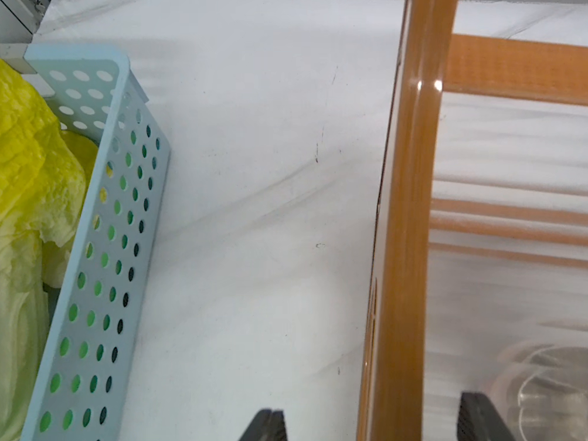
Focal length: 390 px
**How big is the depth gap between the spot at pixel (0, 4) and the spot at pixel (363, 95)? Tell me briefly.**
6.8 centimeters.

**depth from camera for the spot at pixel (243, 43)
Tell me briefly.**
I'd estimate 35.5 centimeters.

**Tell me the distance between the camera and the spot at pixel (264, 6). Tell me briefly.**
The camera is 37.0 centimeters from the spot at pixel (264, 6).

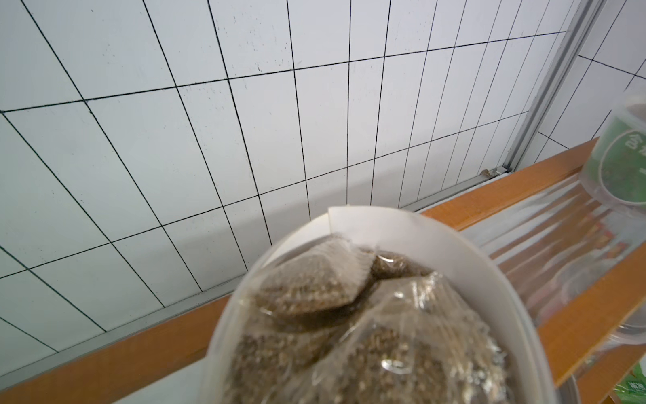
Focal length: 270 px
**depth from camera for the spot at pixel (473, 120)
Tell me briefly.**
I'd estimate 53.3 centimeters.

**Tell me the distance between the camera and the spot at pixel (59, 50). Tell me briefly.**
The camera is 23.7 centimeters from the spot at pixel (59, 50).

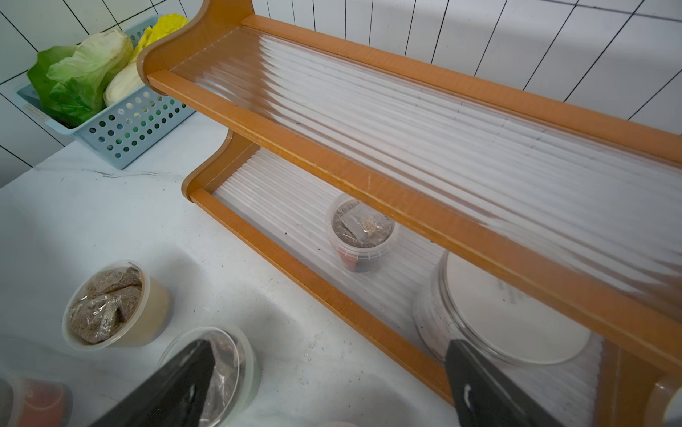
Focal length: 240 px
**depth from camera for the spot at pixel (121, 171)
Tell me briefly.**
I'd estimate 39.3 centimeters.

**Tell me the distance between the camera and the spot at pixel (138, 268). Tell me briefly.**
The camera is 24.0 centimeters from the spot at pixel (138, 268).

